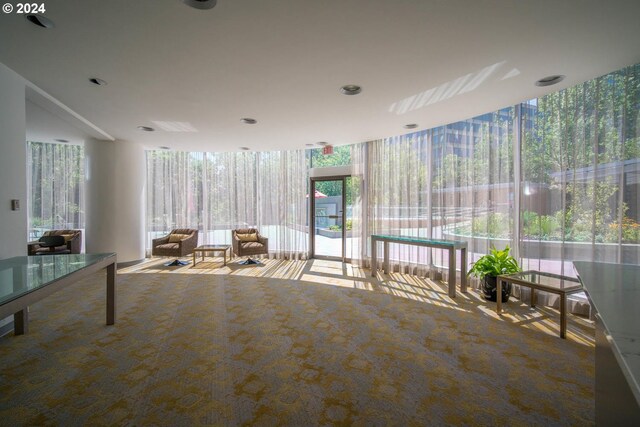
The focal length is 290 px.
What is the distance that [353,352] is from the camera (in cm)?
256

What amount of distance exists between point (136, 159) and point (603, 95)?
7.78 meters

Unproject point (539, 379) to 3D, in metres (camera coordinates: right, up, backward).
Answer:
(1.61, -1.22, -2.14)

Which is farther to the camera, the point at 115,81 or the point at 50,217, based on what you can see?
the point at 50,217

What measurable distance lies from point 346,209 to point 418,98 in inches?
139

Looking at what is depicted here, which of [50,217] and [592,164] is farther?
[50,217]

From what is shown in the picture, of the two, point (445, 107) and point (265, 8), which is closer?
point (265, 8)

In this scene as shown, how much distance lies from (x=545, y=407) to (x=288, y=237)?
5939 mm

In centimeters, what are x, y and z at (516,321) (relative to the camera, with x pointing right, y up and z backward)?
(220, -121, -326)

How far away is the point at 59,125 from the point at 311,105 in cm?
469

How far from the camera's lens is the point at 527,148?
3.98 m

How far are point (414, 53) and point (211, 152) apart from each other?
19.2 feet

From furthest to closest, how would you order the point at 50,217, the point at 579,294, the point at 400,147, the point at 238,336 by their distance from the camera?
the point at 50,217, the point at 400,147, the point at 579,294, the point at 238,336

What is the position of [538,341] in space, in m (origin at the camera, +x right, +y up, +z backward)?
(2.07, -1.21, -2.76)

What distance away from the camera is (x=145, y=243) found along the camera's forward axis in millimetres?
7172

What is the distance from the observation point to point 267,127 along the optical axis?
496 cm

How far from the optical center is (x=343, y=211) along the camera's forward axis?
6.93 metres

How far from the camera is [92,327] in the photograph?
10.1 feet

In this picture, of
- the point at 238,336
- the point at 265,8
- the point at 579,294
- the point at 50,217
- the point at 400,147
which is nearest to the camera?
the point at 265,8

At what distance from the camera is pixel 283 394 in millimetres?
1980

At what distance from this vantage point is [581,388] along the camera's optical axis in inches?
80.0

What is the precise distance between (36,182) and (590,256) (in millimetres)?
10527

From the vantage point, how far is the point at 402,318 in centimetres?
335
